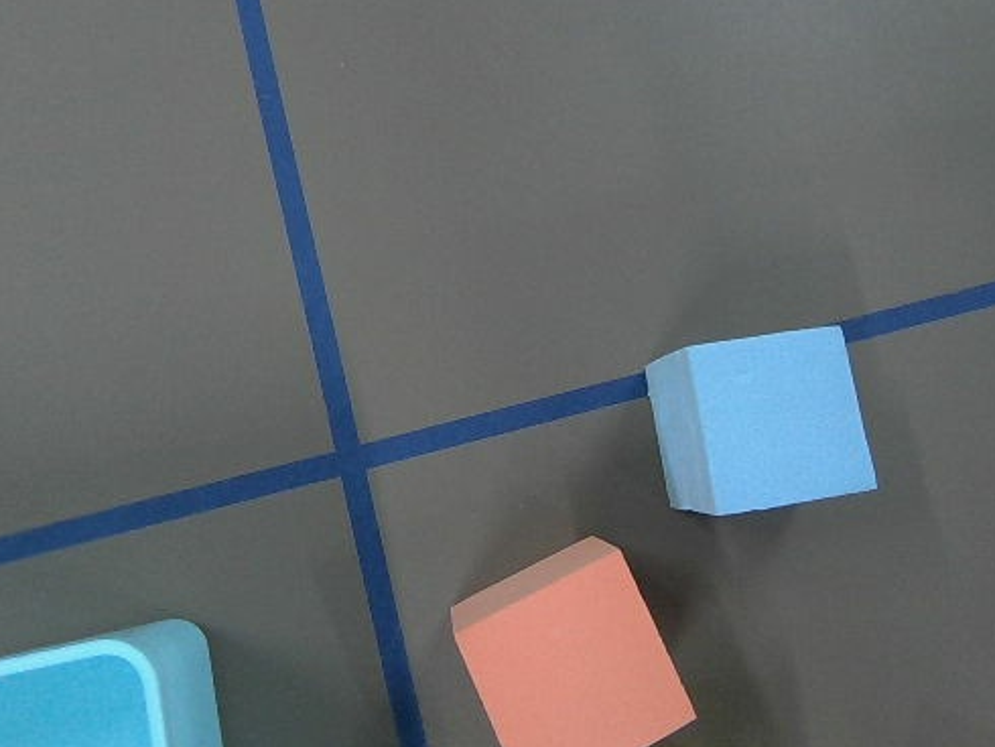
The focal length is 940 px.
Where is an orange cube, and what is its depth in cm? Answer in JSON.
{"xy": [571, 662], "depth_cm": 31.2}
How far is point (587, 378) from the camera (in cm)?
39.0
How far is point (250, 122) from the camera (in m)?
0.395
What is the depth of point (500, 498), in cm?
37.7
